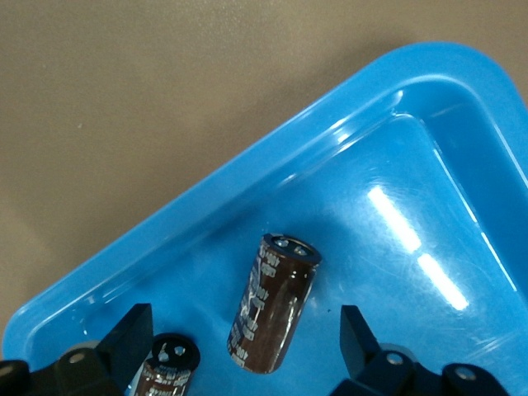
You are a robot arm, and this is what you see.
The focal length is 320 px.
Input: What lateral and vertical jog brings the TCP onto the line toward the brown capacitor?
Output: Right 1.4cm, up 1.9cm
Input: According to the camera on the gripper, do we move up or down to point at the tray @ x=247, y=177?
Output: Up
Input: What's the sideways correction so the jaws line up with the tray?
Output: Right 0.3cm
